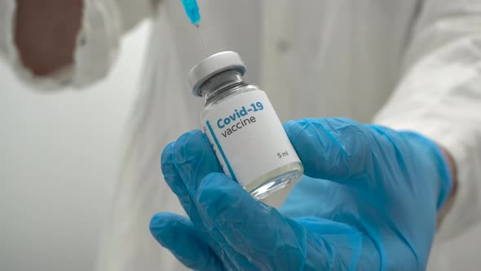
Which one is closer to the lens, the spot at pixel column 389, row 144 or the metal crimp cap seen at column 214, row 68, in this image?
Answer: The metal crimp cap seen at column 214, row 68.
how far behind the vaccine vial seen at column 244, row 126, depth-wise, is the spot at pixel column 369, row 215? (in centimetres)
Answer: 4.5 centimetres.
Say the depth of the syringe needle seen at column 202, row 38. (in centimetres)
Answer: 24.3 centimetres.
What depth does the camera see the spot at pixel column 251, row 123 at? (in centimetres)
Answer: 21.5 centimetres.
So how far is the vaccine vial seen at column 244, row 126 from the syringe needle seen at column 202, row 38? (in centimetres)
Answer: 4.6 centimetres.
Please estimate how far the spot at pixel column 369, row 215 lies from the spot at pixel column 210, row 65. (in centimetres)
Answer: 9.1 centimetres.
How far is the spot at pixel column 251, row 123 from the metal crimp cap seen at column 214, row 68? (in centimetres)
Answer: 2.3 centimetres.
